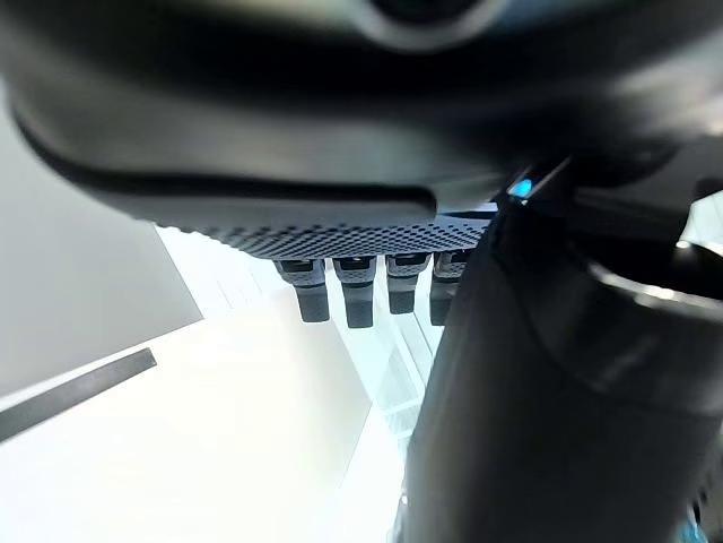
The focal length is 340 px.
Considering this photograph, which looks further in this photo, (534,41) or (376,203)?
(376,203)

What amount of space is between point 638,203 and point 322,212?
52 millimetres

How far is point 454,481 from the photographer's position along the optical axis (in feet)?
0.209

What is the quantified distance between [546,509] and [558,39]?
0.068 m

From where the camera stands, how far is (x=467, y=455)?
2.41 inches

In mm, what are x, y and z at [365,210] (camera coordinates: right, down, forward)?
(-2, -14, 66)

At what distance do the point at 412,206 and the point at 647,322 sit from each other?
0.040 meters

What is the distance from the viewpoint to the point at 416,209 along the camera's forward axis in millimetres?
65

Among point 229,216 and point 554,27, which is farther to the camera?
point 229,216

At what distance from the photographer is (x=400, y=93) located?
4.5cm

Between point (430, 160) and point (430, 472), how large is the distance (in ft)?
0.193

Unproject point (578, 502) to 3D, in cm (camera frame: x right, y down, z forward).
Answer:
(3.2, 3.5, 5.5)

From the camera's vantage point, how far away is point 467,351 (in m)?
0.061

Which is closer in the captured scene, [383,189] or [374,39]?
[374,39]

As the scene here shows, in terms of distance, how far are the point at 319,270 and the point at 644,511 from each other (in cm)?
11.4

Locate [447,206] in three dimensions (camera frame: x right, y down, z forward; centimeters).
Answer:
(1.4, -1.5, 6.7)

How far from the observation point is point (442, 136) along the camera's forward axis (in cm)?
5.0

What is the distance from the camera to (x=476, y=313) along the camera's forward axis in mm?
60

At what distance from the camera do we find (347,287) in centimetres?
16.2

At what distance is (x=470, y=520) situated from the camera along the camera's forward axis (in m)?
0.063

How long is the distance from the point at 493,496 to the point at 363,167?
2.35 inches
